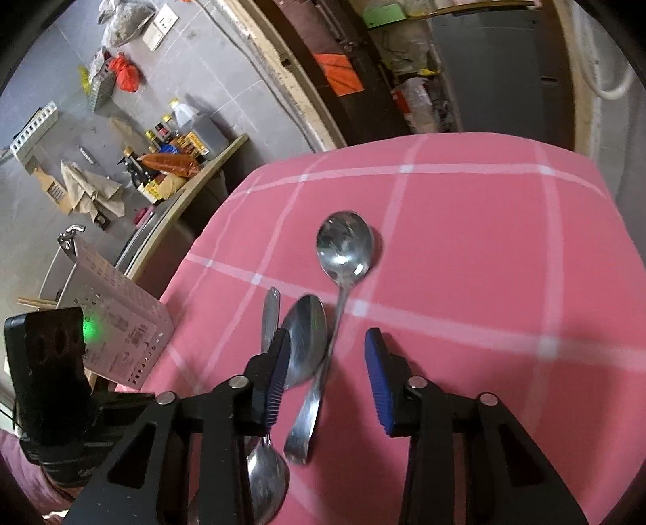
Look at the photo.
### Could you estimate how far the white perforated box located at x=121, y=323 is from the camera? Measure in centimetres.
18.8

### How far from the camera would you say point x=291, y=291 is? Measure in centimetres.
17.4

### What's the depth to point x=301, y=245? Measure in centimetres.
18.9

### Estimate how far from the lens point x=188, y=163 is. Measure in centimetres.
64.2

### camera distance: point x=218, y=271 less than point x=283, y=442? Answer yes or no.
no

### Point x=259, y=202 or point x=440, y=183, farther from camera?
point x=259, y=202

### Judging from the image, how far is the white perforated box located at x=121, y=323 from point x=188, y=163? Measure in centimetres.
64.1

